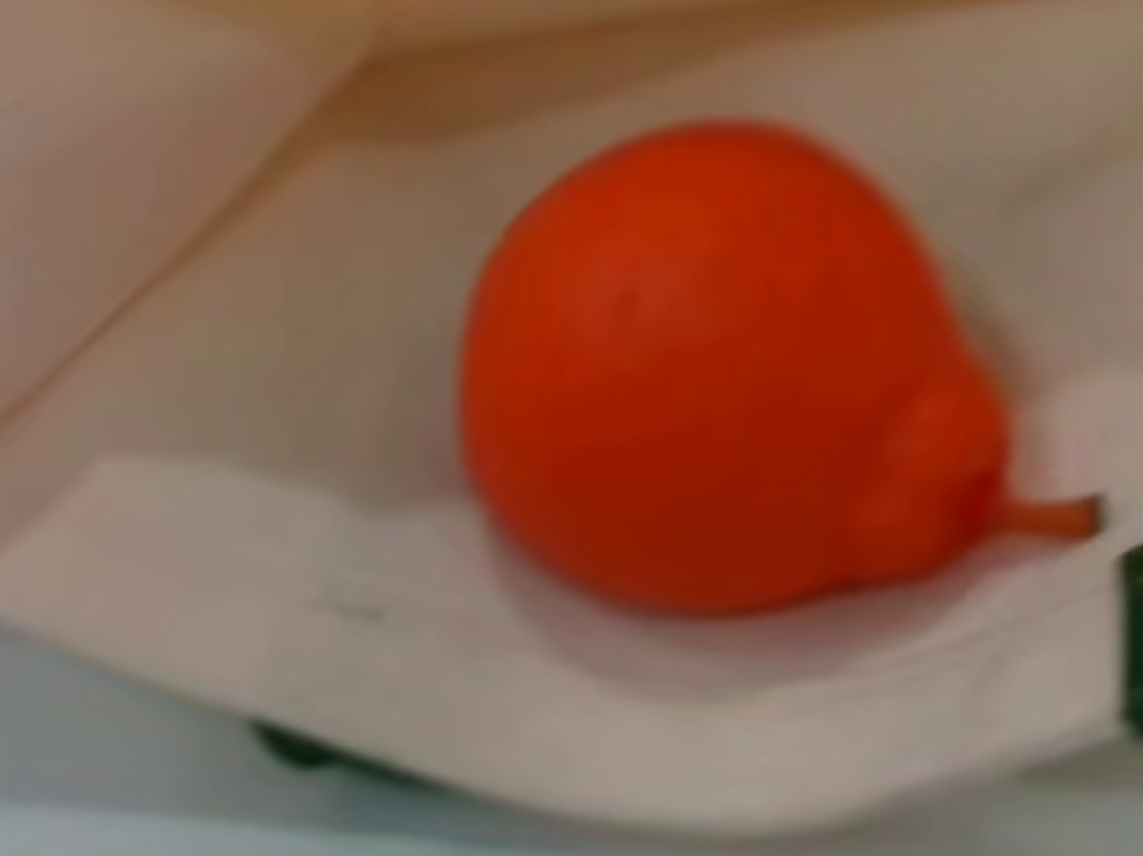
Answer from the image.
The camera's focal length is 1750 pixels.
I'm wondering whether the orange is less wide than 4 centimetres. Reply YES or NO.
NO.
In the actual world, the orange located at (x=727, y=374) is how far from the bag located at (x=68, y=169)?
13.5 centimetres.
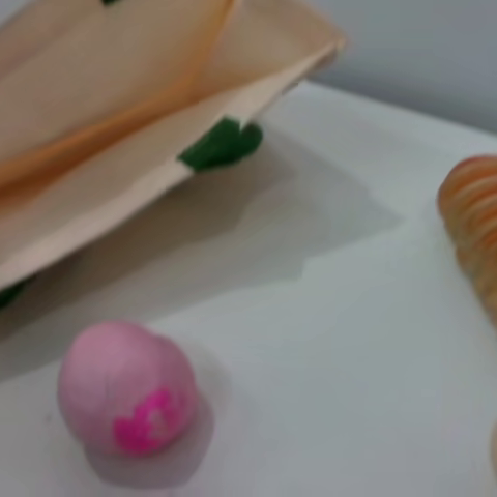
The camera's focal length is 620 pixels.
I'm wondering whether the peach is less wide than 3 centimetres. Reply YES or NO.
NO.
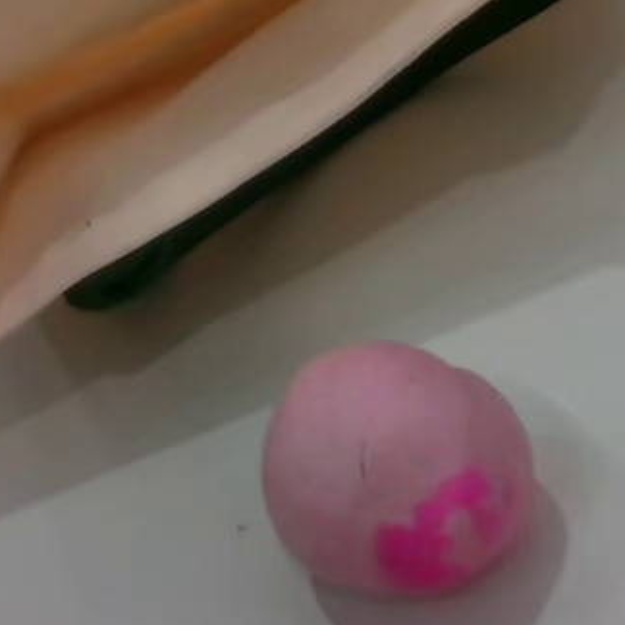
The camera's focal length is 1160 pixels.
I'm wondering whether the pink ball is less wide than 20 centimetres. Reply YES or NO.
YES.
